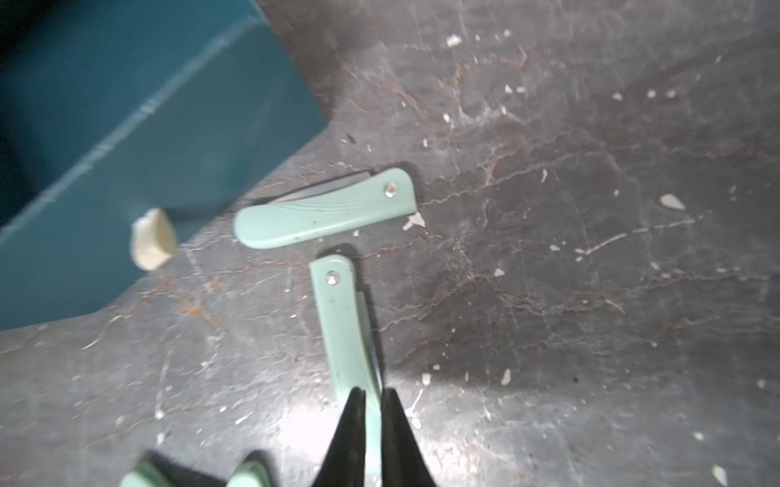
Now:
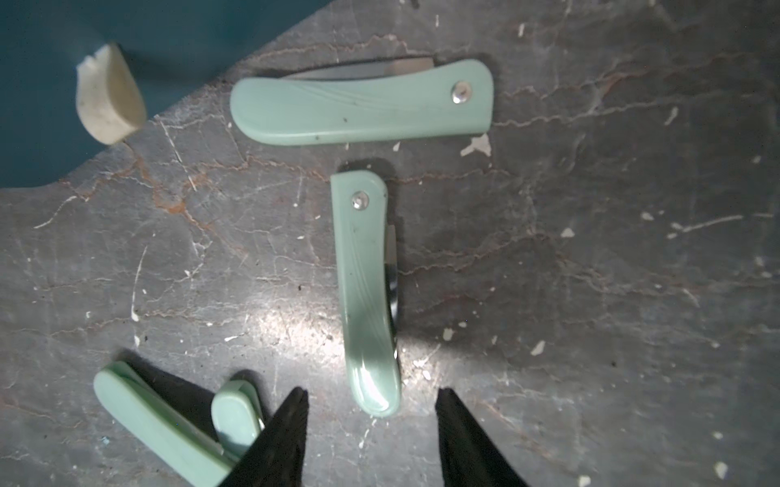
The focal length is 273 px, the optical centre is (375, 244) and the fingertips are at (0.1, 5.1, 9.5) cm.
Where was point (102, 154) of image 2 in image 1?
[141, 279]
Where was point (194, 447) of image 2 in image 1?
out of view
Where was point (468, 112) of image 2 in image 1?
[399, 201]
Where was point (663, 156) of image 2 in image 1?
[549, 203]
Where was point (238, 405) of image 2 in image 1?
[250, 484]
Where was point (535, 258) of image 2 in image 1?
[480, 297]
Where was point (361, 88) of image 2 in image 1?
[322, 199]
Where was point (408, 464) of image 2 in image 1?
out of view
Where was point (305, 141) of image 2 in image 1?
[289, 241]
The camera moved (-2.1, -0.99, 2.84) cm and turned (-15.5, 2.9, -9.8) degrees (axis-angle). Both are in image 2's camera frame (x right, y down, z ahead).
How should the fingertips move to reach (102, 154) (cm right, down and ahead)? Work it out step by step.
Match in image 1: (141, 279)
Lens distortion: small, but non-square pixels can throw off triangulation
Estimated depth ~ 12.6 cm
Right of the camera ~ -12.6 cm
Down from the camera ~ -3.9 cm
Offset = (right, down, depth) - fingertips = (-12.6, -3.9, 12.6) - (0.1, 5.1, 9.5) = (-12.7, -9.0, 3.1) cm
If I closed now, would that point be between the fingertips? no
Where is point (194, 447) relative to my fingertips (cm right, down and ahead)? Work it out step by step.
Match in image 1: out of view, so can't triangulate
Estimated depth ~ 13.0 cm
Right of the camera ~ -8.6 cm
Down from the camera ~ 9.0 cm
Offset = (right, down, depth) - fingertips = (-8.6, 9.0, 13.0) - (0.1, 5.1, 9.5) = (-8.7, 3.9, 3.5) cm
If I closed now, would that point be between the fingertips? no
